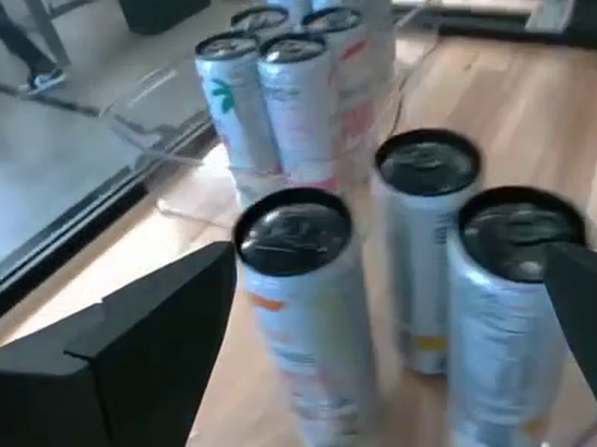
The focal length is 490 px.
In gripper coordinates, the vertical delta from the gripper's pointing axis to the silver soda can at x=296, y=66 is 1.4 cm up.
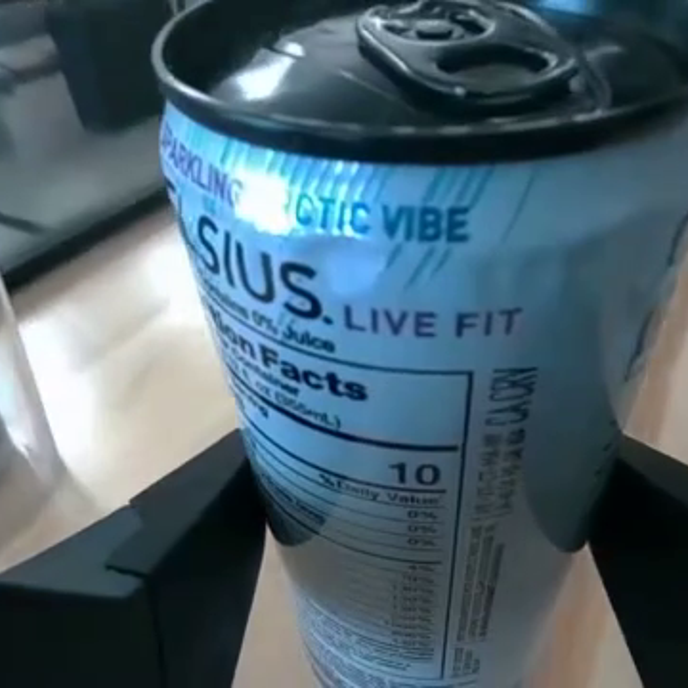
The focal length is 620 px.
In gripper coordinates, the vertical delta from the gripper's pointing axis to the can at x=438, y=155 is 5.3 cm up.
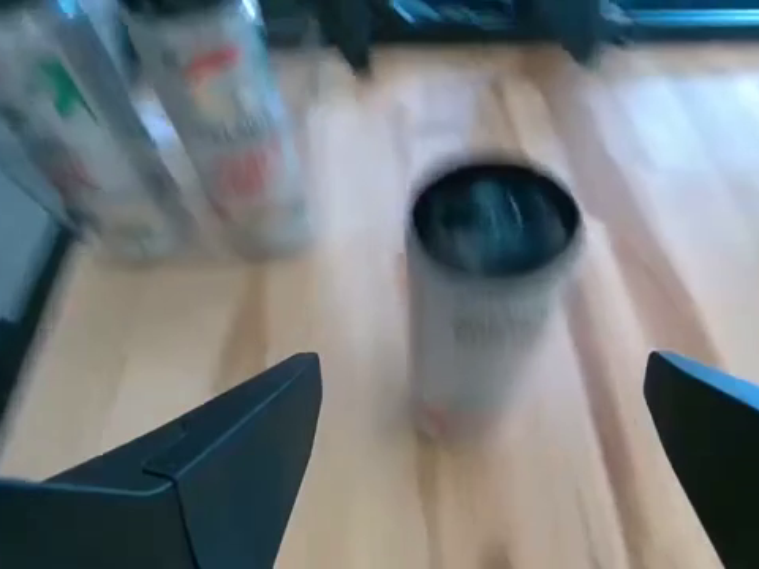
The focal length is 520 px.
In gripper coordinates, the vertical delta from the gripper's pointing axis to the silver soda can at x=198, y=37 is 7.8 cm up.
